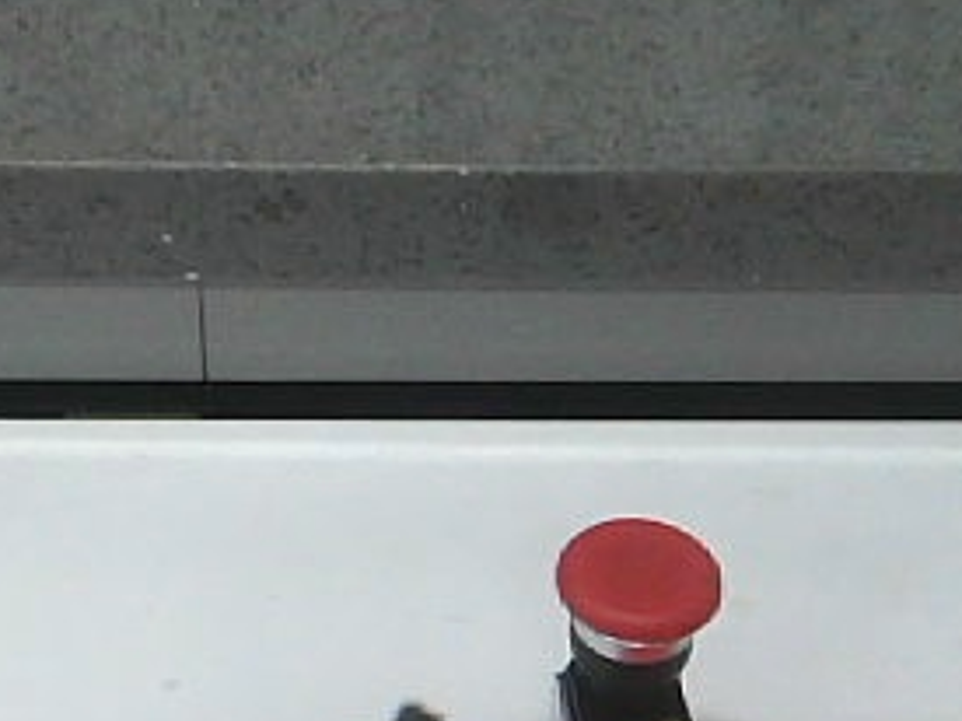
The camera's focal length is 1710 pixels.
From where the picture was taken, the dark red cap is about 39.6 cm away.
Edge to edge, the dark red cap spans 3.7 cm.
